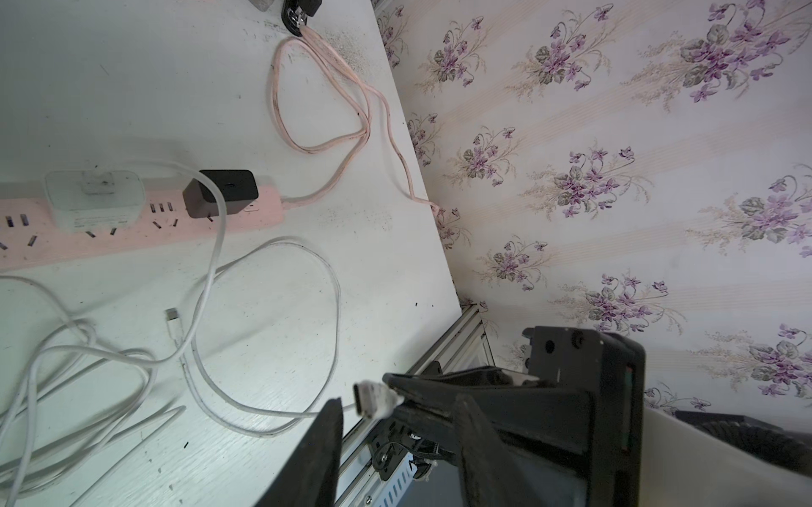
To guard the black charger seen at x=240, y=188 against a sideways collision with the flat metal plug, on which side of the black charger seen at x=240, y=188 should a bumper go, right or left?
right
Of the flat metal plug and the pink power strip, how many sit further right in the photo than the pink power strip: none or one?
one
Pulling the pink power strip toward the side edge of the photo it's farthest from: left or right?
right
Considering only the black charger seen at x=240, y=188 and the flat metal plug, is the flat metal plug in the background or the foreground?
the foreground
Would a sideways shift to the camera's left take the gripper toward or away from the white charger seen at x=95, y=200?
toward
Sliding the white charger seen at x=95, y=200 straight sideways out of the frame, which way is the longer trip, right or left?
right
